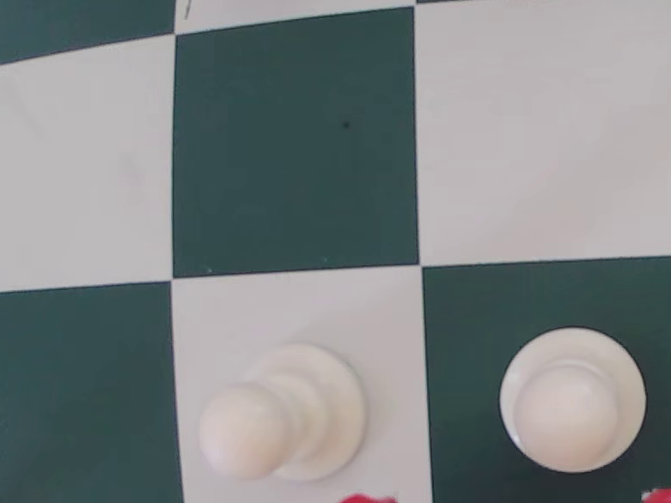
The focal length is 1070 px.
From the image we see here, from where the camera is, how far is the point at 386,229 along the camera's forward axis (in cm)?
14.2

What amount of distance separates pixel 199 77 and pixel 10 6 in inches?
1.59

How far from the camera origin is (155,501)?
149 millimetres

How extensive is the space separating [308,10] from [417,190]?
0.031 metres

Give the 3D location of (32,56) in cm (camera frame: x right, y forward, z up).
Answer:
(-5.1, 15.9, 3.2)

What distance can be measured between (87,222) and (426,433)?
0.060 m

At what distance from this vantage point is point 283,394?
0.422 feet

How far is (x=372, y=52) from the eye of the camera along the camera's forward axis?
0.144 meters

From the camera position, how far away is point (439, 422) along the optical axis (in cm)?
13.9

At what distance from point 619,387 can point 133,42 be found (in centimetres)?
8.7

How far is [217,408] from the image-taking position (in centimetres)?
11.8

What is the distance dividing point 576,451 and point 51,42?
0.334ft

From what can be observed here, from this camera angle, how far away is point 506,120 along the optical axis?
139 millimetres

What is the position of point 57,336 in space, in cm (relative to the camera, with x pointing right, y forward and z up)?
(-4.3, 15.5, -1.2)

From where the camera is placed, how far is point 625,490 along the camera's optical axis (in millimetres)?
132

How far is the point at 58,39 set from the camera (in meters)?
0.158

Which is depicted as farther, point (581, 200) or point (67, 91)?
point (67, 91)

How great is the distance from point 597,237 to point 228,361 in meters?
0.053

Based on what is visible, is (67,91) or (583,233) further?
(67,91)

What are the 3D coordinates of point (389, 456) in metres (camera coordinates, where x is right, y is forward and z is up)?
(0.007, 0.141, -0.027)
